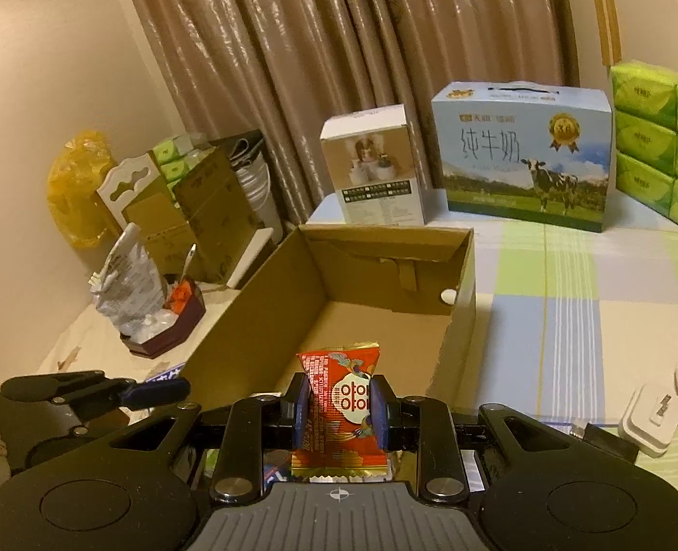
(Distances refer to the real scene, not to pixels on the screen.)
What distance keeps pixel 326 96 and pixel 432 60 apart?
48.9 cm

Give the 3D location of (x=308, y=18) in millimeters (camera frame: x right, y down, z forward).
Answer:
(-122, -1042, 1180)

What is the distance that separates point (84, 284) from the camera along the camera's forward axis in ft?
4.44

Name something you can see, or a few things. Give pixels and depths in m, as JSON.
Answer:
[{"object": "red snack packet", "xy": [340, 397], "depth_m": 0.136}]

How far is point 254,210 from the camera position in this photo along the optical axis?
151.6cm

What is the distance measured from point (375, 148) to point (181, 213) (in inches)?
30.43

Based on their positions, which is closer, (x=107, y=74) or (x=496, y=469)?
(x=496, y=469)

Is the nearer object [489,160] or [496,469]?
[496,469]

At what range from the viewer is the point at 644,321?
12.77 inches

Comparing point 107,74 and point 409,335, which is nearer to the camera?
point 409,335

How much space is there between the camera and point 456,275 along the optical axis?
38.2 cm

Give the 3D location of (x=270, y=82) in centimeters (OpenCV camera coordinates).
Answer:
(-30.2, -86.1, 141.7)

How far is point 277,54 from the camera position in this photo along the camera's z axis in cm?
130.3

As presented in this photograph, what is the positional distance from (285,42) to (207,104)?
59.3 centimetres

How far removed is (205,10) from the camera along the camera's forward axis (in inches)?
48.42

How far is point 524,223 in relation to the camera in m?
0.53

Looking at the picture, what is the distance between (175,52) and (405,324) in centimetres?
183.6

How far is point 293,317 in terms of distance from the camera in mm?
446
